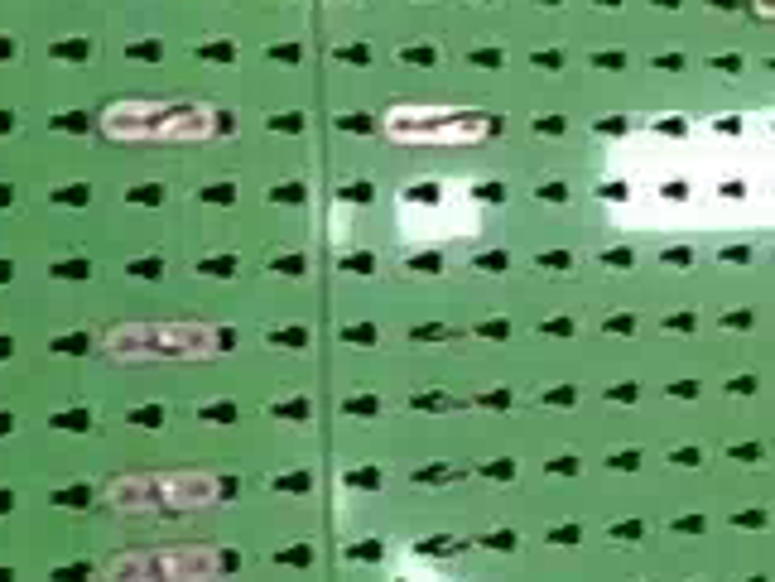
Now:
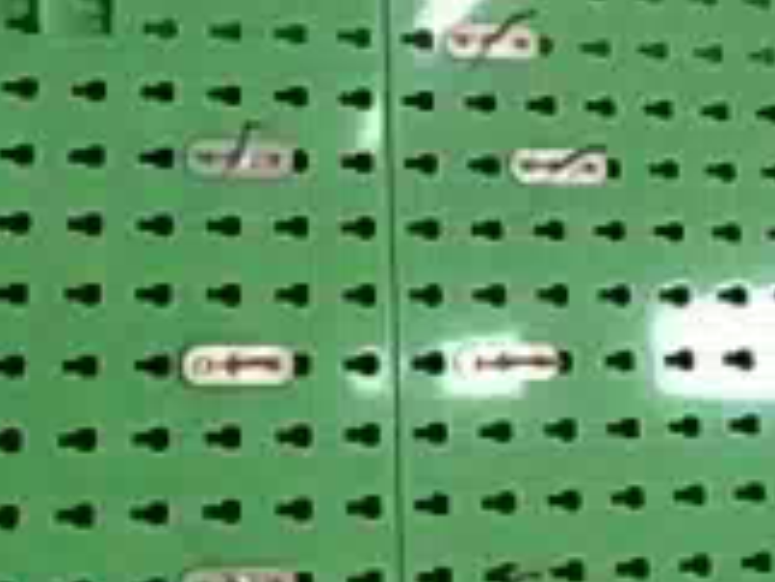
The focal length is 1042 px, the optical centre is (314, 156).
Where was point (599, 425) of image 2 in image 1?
[528, 187]
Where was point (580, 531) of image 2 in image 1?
[506, 290]
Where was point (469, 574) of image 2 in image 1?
[394, 330]
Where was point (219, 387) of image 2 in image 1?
[140, 142]
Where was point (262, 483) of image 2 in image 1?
[184, 240]
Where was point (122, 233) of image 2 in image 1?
out of view
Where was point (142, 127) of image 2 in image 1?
out of view
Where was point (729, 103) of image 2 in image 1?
out of view
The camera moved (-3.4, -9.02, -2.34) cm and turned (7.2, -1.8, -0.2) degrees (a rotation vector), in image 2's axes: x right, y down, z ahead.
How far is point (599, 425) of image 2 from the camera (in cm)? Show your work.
Same point in image 1: (528, 187)
Lens distortion: small
Corrected for the turn = (528, 187) rotated by (-7.2, 1.8, 0.2) degrees = (565, 321)
Disparity in y = 321 - 425 = -104 px
Pixels from centre = 321 - 156 = 165 px
Depth = (focal length * move down - pixels from centre * move ahead) / disparity = (1042 * (-9.02) - 165 * (-2.34)) / (-104) = (-9398.84 - (-386.1)) / (-104) = -9012.74 / (-104) = 86.7 cm
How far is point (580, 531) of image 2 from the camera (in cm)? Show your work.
Same point in image 1: (506, 290)
Lens distortion: small
Corrected for the turn = (506, 290) rotated by (-7.2, 1.8, 0.2) degrees = (545, 428)
Disparity in y = 428 - 531 = -103 px
Pixels from centre = 428 - 156 = 272 px
Depth = (focal length * move down - pixels from centre * move ahead) / disparity = (1042 * (-9.02) - 272 * (-2.34)) / (-103) = (-9398.84 - (-636.48)) / (-103) = -8762.36 / (-103) = 85.1 cm
